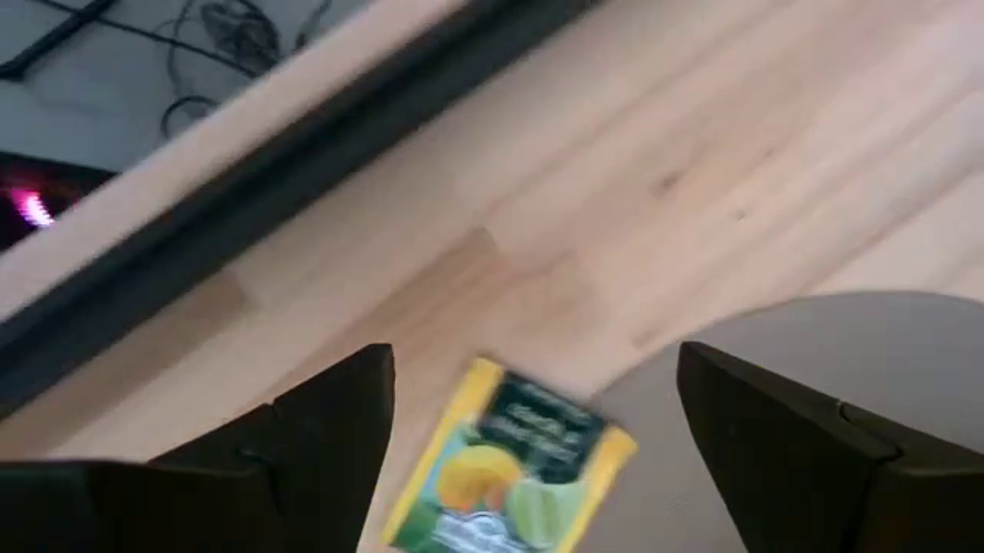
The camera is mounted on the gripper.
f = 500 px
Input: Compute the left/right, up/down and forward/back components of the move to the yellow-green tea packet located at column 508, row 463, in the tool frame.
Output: Left: 0.6cm, then down: 6.1cm, then forward: 4.2cm.
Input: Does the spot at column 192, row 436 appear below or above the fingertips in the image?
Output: Below.
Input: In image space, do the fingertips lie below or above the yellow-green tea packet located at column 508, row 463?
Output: Above.
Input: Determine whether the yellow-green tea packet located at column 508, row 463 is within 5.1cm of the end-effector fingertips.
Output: No.
